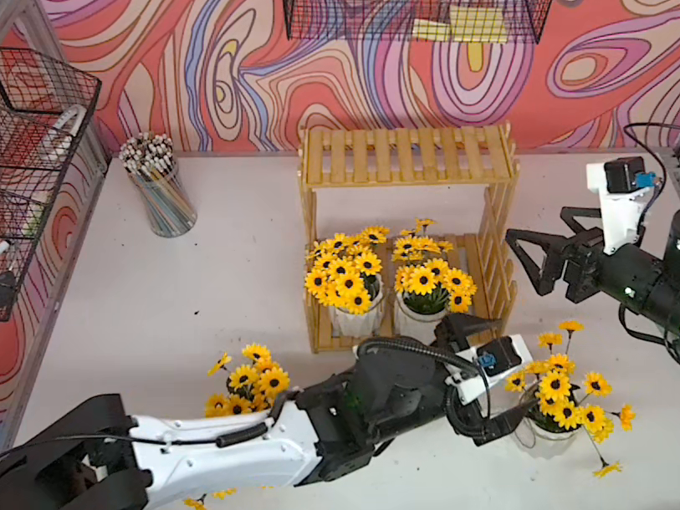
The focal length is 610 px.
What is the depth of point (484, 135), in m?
0.87
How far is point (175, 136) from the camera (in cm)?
123.1
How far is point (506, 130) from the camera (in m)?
0.86
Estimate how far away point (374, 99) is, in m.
1.18
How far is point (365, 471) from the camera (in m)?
0.84
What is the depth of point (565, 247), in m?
0.60
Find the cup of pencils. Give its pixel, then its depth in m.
(158, 160), 0.964 m
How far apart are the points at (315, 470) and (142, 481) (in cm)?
17.8
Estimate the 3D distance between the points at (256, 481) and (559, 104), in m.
0.92
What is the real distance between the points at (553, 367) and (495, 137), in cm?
31.9
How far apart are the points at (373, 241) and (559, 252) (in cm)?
32.0
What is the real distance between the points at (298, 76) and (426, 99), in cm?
24.9
